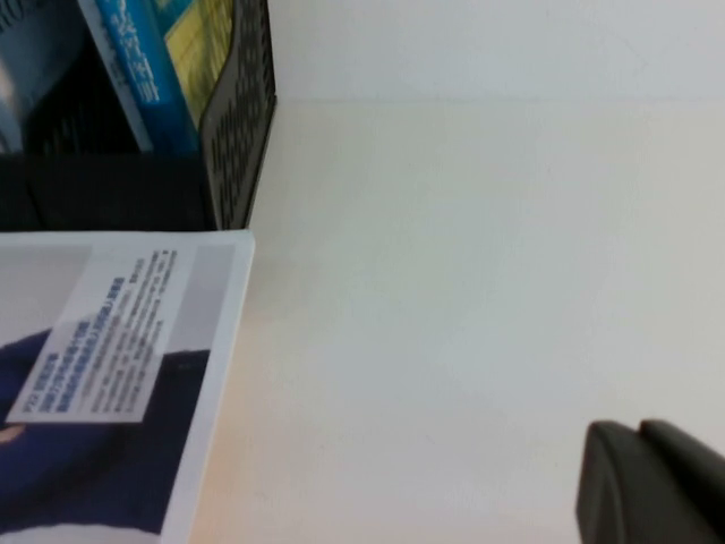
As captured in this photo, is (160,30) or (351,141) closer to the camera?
(160,30)

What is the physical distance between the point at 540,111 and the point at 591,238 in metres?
0.175

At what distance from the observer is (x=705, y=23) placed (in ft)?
1.773

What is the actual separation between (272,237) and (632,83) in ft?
1.130

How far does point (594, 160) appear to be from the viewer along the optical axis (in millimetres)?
505

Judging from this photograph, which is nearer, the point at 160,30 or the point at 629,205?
the point at 160,30

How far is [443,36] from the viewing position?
550 mm

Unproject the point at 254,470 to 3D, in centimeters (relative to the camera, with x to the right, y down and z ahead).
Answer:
(-4.6, 8.0, 29.9)

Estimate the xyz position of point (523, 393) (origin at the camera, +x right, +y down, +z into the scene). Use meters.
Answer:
(0.079, 0.052, 0.334)

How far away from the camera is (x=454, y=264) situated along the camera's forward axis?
0.411 meters

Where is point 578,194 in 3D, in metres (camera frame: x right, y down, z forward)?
(0.148, -0.063, 0.470)

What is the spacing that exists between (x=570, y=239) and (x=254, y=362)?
0.699ft

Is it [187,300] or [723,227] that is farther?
[723,227]

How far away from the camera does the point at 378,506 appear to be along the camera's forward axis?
287mm

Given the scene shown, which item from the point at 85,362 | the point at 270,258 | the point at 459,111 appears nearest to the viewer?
the point at 85,362

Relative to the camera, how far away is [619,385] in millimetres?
339

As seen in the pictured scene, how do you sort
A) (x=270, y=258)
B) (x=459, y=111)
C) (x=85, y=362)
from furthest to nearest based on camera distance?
(x=459, y=111) → (x=270, y=258) → (x=85, y=362)

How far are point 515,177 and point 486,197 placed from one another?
3.5 cm

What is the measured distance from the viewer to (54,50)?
16.28 inches

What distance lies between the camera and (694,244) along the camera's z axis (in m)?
0.427

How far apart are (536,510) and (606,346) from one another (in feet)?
0.363

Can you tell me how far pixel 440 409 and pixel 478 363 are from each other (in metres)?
0.038

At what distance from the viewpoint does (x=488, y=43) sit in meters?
0.554
